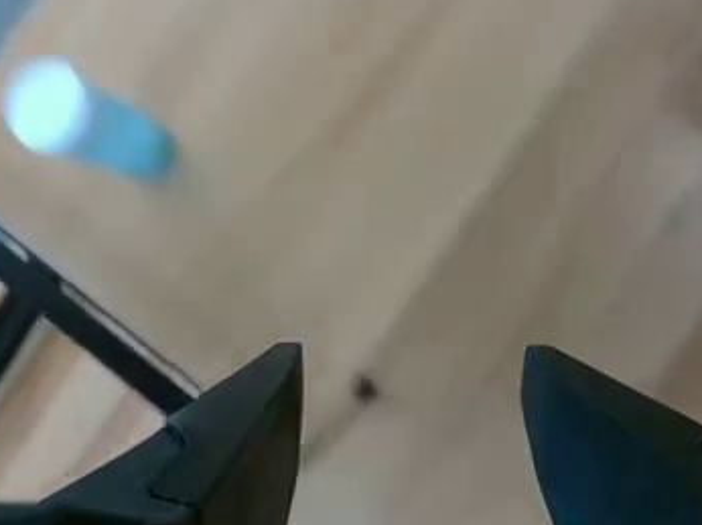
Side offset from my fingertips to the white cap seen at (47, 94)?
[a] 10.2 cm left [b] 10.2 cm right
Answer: a
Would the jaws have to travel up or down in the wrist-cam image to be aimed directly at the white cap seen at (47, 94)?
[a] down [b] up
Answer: b
